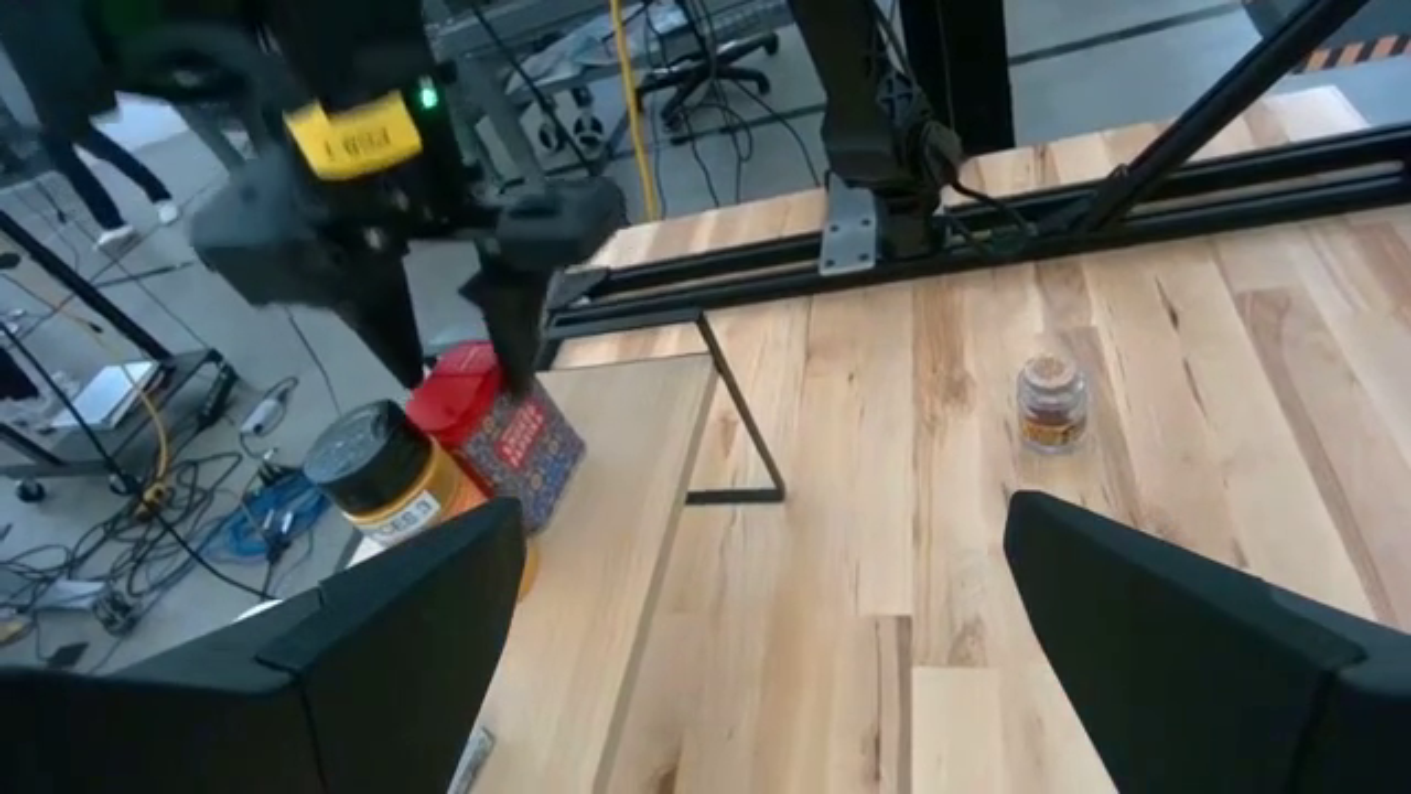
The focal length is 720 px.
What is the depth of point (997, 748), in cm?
36.4
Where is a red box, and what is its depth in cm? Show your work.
Pixel: (512, 440)
Endpoints: (438, 365), (564, 488)
Span in the image = sqrt((564 - 438)^2 + (488 - 365)^2) = 176 px
Actual span ≈ 9.0 cm
Distance from the camera = focal length * actual span / span in the image = 720 * 9.0 / 176 = 36.8 cm
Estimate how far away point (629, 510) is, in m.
0.362
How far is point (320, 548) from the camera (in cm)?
182.9
